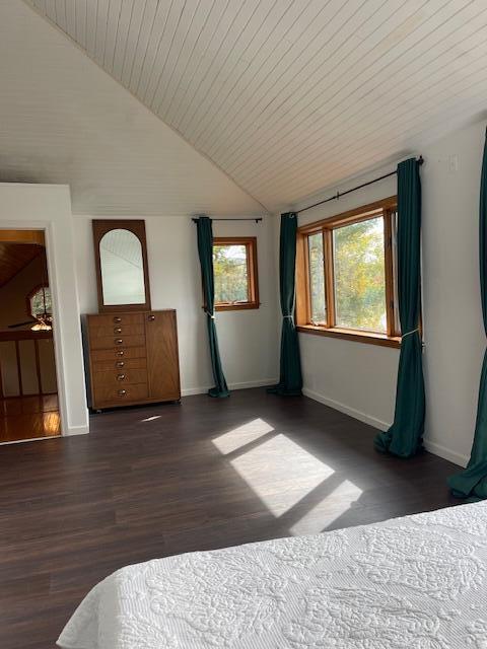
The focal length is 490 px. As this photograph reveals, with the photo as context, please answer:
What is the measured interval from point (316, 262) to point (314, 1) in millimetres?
3305

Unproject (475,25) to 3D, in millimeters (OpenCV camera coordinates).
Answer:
(1131, -1458, 2391)

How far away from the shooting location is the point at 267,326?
6637 mm

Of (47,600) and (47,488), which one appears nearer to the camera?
(47,600)

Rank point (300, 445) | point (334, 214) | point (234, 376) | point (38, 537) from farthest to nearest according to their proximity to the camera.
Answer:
point (234, 376) → point (334, 214) → point (300, 445) → point (38, 537)

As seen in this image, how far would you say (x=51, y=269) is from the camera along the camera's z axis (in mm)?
4633

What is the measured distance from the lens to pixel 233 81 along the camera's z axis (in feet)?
12.2

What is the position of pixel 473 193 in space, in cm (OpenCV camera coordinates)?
(150, -86, 320)

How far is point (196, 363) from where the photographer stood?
6.36 metres

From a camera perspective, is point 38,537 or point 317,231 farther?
point 317,231

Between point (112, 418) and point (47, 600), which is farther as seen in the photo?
point (112, 418)

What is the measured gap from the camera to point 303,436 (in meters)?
4.34

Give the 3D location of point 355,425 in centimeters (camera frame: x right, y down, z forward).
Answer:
(105, 95, 461)

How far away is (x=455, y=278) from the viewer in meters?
3.42

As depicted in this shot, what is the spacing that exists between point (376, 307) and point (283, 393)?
188cm

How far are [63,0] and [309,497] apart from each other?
3888 mm

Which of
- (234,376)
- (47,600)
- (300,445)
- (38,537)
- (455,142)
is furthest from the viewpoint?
(234,376)

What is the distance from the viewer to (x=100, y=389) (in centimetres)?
560

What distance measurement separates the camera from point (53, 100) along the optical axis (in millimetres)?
4391

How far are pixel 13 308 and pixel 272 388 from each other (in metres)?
4.62

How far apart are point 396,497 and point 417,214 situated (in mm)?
2007

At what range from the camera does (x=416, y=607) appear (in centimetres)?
104

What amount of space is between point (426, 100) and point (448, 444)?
237 centimetres
